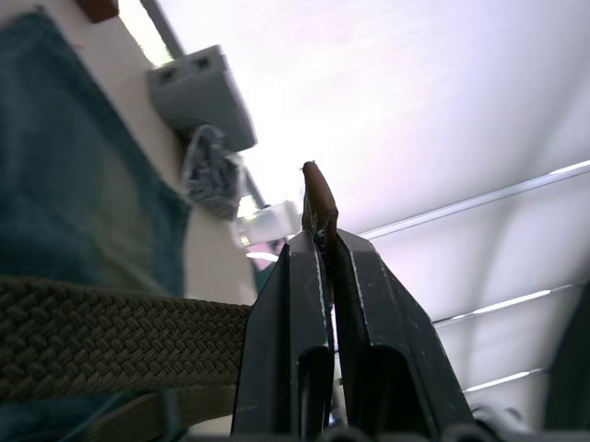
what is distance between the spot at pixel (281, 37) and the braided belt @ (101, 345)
About 32 inches.
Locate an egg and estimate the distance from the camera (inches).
I can't see the egg here.
